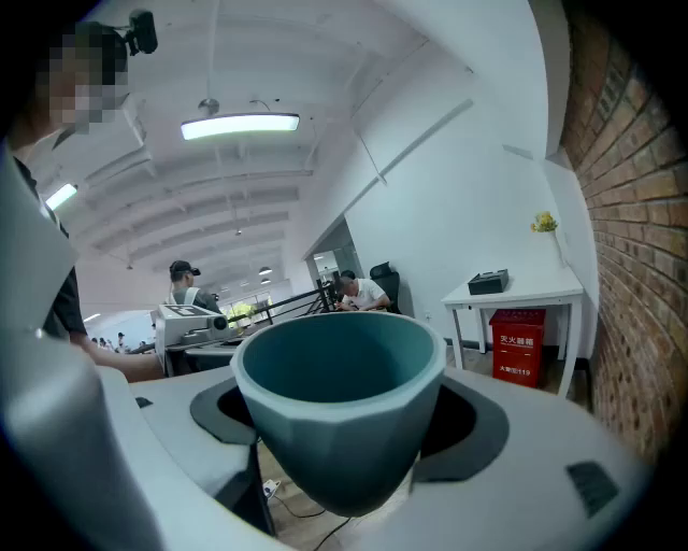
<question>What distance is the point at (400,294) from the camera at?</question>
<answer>2129 mm</answer>
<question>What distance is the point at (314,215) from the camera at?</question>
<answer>3447 mm</answer>
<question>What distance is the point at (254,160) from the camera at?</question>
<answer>2142 mm</answer>
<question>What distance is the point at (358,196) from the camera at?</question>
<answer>2119 mm</answer>
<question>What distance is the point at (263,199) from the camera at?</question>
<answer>3405 mm</answer>
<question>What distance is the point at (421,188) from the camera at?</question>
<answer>1380 mm</answer>
